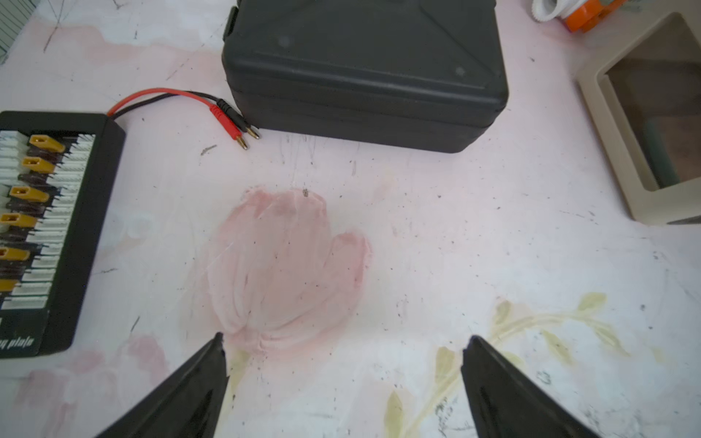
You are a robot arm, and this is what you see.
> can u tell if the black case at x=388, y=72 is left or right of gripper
It's right for the black case at x=388, y=72.
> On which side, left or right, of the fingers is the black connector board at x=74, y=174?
Going by the photo, left.
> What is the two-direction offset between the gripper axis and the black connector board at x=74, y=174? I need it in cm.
It's 17.5 centimetres to the left and 3.8 centimetres up.
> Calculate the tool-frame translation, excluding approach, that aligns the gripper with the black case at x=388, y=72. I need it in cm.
The alignment correction needed for the black case at x=388, y=72 in the gripper's own frame is 2.6 centimetres to the right and 9.2 centimetres up.
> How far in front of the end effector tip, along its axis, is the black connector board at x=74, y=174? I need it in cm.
8.9 centimetres.
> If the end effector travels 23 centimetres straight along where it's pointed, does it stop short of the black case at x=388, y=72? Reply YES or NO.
NO
